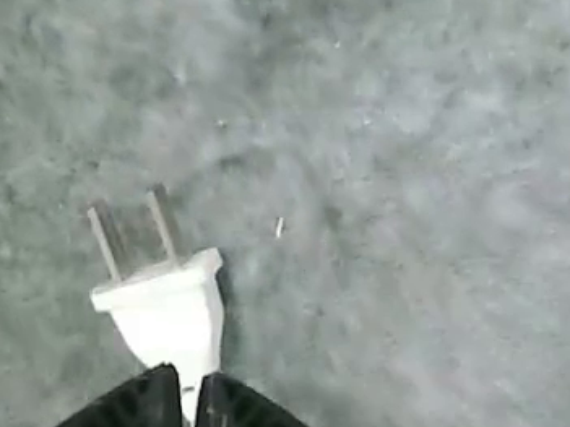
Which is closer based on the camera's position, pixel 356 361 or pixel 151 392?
pixel 151 392

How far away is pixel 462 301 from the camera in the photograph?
134 millimetres

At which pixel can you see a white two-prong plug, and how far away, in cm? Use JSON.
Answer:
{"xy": [159, 291], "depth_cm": 13.7}

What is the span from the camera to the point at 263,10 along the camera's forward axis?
0.127m

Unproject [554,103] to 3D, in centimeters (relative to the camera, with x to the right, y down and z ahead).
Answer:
(4.3, -1.7, 12.2)

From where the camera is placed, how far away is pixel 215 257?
0.457 ft

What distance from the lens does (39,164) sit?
0.145 metres

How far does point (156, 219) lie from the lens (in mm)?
139

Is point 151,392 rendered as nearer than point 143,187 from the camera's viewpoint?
Yes

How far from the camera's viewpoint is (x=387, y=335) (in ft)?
0.455

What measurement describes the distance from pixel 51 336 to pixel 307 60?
8.1cm

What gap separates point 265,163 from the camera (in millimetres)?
135

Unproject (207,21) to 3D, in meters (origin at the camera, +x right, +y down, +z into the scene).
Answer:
(-0.014, -0.033, 0.130)

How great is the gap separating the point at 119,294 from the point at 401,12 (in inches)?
2.83

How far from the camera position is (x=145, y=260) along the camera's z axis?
0.478ft
